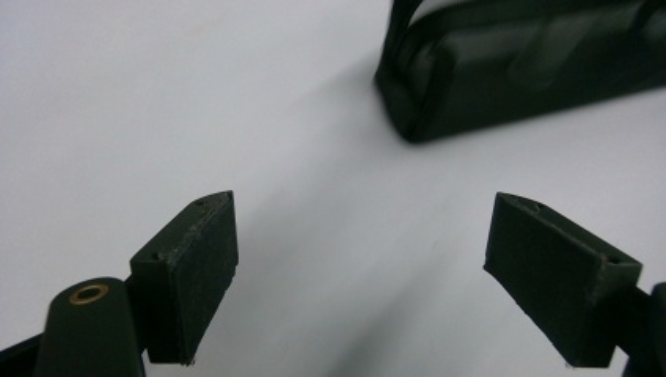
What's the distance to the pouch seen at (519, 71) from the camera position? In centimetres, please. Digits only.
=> 14.7
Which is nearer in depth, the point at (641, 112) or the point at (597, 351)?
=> point at (597, 351)
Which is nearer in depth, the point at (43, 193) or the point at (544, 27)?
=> point at (544, 27)
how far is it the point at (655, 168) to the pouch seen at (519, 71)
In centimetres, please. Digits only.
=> 10.0
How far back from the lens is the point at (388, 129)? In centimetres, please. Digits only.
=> 18.4
